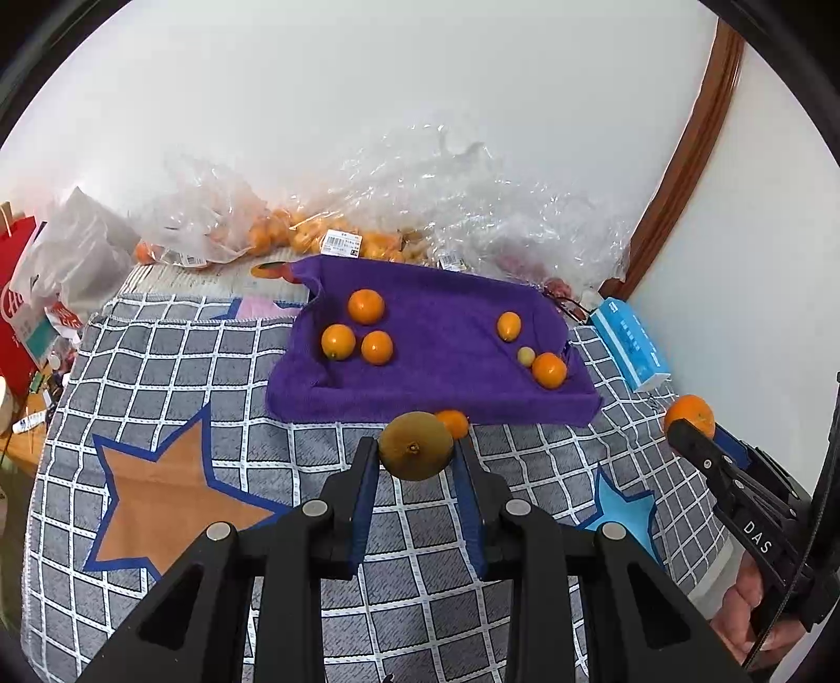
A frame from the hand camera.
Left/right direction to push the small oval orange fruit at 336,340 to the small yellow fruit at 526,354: right.
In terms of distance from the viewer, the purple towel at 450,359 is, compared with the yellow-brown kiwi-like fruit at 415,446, farther.
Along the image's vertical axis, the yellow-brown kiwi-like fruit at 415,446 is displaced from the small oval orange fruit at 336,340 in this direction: down.
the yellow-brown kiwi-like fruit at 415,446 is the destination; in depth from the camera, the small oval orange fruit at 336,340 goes closer
